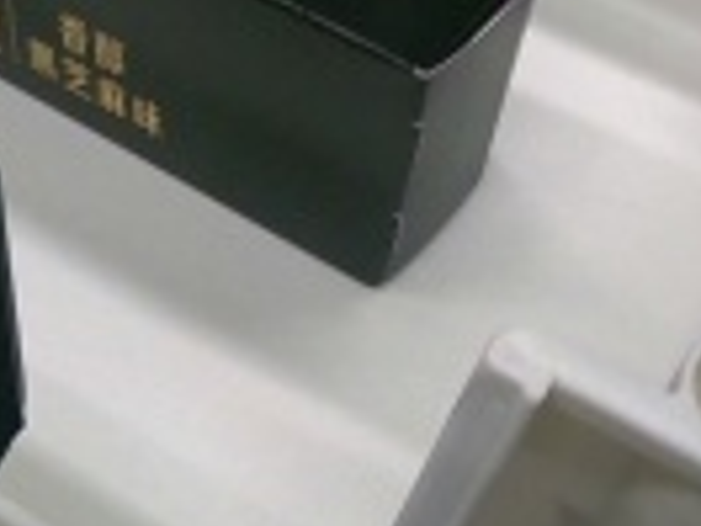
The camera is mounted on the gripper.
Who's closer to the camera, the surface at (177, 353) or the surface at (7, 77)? the surface at (177, 353)
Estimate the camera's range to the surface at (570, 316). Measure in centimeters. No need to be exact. 22cm
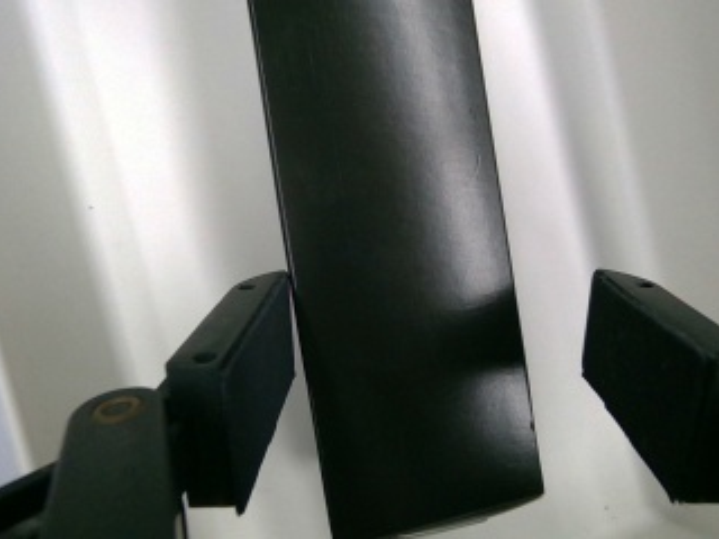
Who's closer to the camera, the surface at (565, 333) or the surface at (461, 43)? the surface at (461, 43)
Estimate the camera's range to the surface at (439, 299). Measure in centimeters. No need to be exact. 9cm
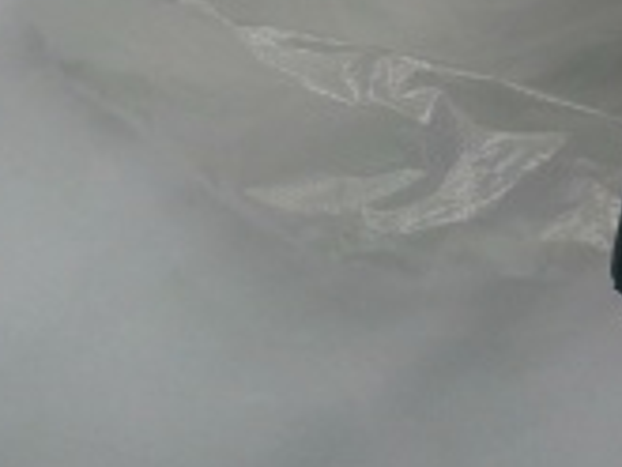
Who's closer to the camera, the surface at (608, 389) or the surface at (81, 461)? the surface at (81, 461)
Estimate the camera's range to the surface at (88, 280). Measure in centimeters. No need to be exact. 17cm
